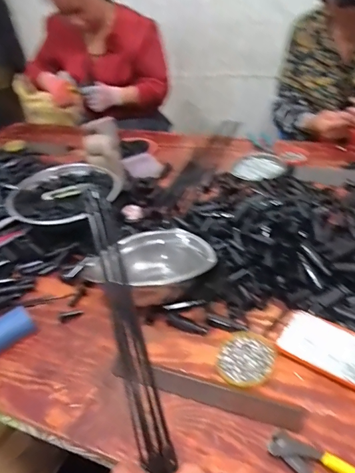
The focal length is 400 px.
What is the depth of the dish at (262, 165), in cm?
101.9
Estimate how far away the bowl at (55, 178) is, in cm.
84.6
